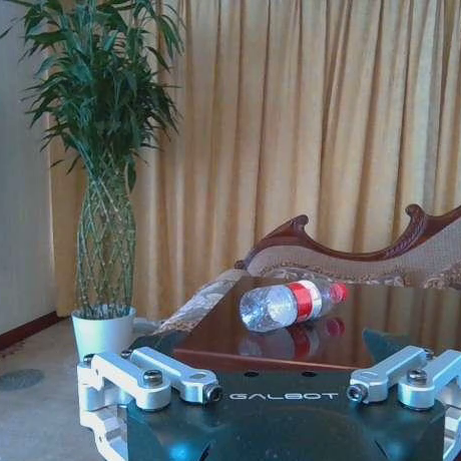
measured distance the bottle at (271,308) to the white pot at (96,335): 1.71m
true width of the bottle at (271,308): 0.06m
